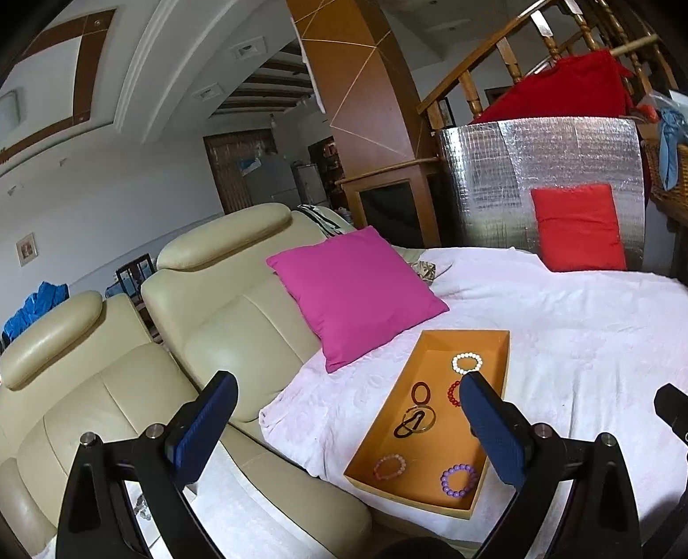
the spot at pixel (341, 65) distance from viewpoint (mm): 979
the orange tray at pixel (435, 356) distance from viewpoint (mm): 567
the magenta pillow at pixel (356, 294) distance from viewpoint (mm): 700
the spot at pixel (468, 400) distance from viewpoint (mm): 97
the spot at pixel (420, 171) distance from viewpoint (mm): 1041
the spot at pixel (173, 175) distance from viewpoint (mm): 3417
